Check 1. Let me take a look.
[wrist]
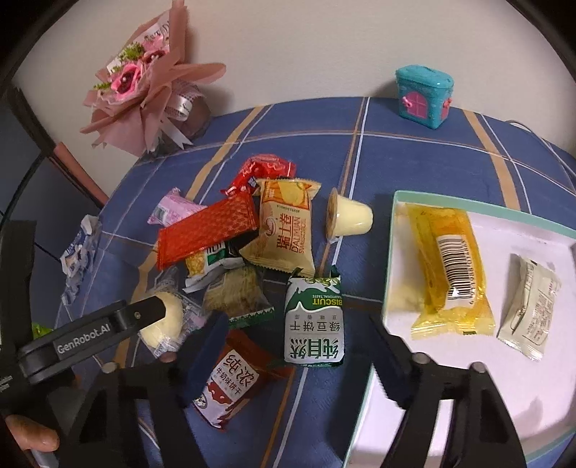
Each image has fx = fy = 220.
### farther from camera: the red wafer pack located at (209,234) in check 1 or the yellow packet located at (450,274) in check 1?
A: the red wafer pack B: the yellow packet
A

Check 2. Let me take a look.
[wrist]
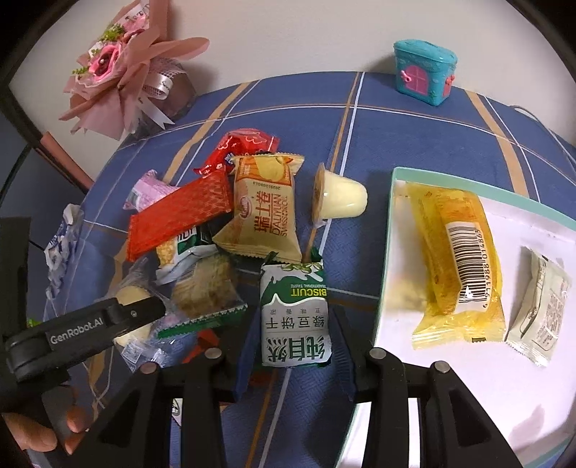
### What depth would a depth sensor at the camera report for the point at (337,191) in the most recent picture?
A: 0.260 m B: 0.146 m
B

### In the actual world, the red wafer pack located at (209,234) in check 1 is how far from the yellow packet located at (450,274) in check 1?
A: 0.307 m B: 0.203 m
B

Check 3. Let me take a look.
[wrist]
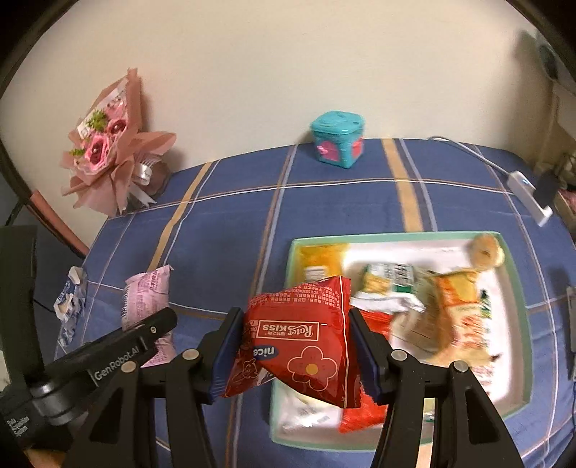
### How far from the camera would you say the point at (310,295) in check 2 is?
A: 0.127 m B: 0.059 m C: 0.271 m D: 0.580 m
A

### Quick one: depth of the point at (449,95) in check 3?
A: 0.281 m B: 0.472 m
A

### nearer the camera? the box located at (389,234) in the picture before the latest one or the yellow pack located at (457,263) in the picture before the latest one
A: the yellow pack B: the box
A

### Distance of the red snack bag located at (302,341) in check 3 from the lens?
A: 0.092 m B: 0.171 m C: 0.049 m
A

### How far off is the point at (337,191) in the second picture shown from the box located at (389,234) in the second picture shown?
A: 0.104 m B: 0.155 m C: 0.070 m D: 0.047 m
D

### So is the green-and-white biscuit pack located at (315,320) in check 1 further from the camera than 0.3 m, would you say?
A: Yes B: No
B

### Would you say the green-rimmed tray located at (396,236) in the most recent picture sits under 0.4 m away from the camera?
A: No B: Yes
B

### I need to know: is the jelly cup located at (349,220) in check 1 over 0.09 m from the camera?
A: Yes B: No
A

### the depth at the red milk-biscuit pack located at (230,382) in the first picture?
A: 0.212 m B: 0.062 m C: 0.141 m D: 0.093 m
C

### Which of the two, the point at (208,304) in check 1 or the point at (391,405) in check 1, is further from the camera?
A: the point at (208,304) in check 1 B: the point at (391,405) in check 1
A

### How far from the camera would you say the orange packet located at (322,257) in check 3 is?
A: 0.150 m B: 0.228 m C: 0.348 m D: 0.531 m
B

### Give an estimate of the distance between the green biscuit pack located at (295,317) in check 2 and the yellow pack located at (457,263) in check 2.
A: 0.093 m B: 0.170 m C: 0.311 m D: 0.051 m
A

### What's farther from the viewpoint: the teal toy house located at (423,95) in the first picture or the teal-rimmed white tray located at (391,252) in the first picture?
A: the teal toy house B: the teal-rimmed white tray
A

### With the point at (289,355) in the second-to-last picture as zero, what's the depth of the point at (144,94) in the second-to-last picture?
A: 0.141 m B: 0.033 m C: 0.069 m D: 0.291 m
A

